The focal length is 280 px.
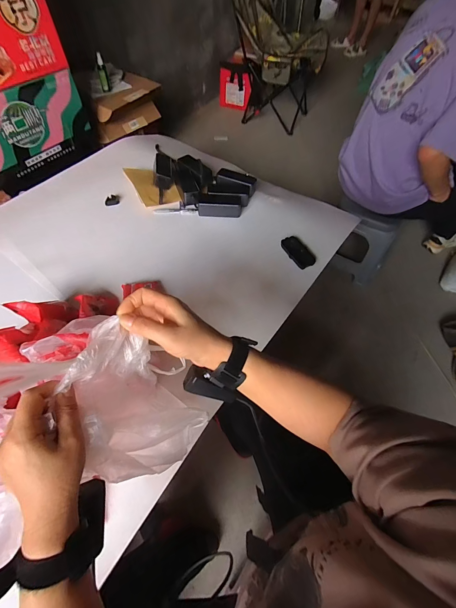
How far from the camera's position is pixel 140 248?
2.607 ft

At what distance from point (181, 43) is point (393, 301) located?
6.503ft

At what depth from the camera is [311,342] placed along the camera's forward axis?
4.032 feet

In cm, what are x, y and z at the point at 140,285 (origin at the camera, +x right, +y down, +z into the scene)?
(-21.6, -4.6, 68.9)

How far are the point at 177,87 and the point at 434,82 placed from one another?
5.551 feet

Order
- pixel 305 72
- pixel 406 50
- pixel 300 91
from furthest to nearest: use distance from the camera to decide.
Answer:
pixel 300 91 > pixel 305 72 > pixel 406 50

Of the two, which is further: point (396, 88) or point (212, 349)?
point (396, 88)

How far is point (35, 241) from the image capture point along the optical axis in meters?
0.796

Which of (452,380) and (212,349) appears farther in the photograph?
(452,380)

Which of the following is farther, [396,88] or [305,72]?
[305,72]

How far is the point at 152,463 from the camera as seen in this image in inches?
14.32

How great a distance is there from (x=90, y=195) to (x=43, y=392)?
32.41 inches

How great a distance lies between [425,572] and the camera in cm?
17.0

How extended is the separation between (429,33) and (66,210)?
1146mm

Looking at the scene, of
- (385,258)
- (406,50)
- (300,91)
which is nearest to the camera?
(406,50)

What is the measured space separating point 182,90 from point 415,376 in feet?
7.305

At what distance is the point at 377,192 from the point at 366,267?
371 mm

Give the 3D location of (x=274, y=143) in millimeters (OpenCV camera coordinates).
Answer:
(325, -1130, 1973)

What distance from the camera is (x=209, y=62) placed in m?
2.006

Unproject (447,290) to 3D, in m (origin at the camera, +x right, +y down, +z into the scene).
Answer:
(1.089, -0.069, 1.387)

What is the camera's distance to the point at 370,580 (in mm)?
196

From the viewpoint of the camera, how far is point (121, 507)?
0.471 metres

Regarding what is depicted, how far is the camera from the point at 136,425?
34.3 cm
